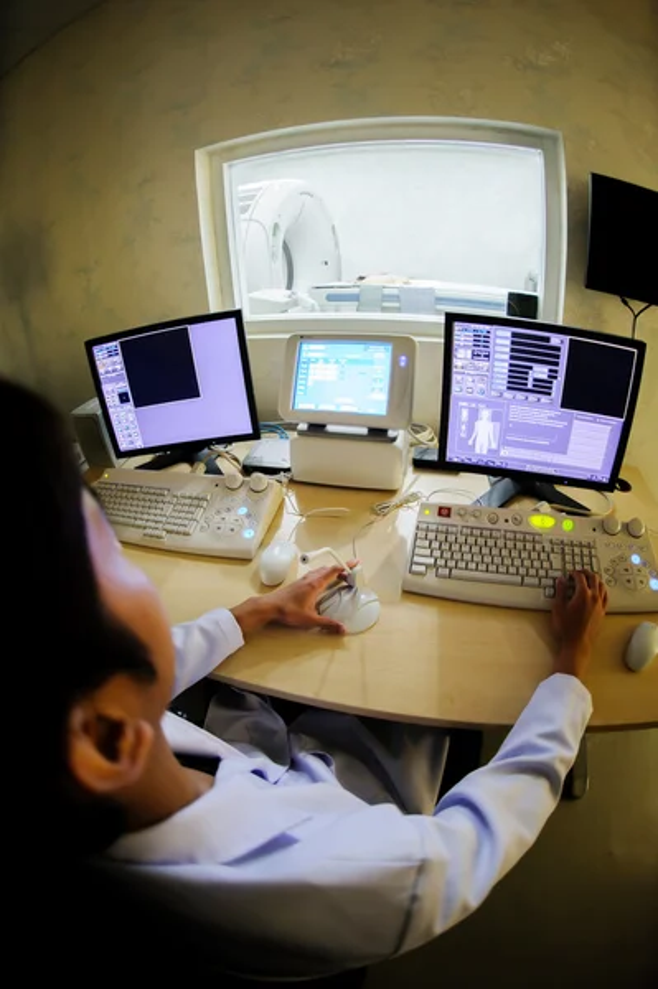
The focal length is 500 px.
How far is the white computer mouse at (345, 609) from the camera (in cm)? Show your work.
Endpoints: (327, 590), (375, 624)
Physical size ≈ 12.0 cm
Apparent size = √((375 − 327)² + (624 − 590)²) = 59 px
Depth = focal length × physical size ÷ apparent size = 500 × 12.0 ÷ 59 = 101.7 cm
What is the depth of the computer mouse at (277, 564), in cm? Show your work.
Endpoints: (285, 541), (265, 586)
Physical size ≈ 11.2 cm
Apparent size = √((285 − 265)² + (586 − 541)²) = 49 px
Depth = focal length × physical size ÷ apparent size = 500 × 11.2 ÷ 49 = 114.3 cm
